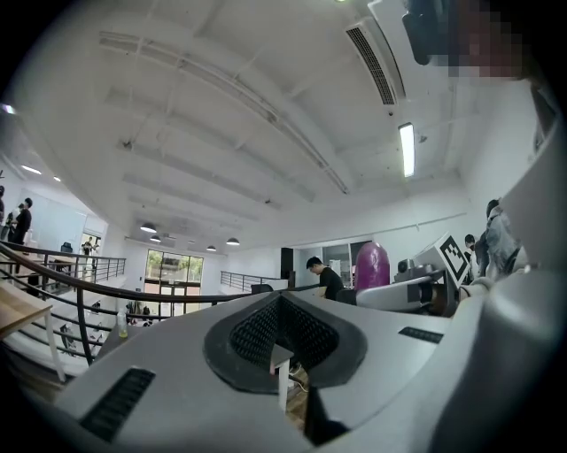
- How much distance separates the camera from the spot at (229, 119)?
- 1.68 meters
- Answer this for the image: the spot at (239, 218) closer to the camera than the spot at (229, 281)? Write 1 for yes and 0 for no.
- 1
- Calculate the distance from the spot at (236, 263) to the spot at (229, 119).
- 5.94 meters
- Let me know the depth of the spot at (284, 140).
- 2.06 meters
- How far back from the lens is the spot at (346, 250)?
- 4.28 meters
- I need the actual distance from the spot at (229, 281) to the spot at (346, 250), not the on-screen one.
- 5.50 meters
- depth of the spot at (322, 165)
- 2.32 meters
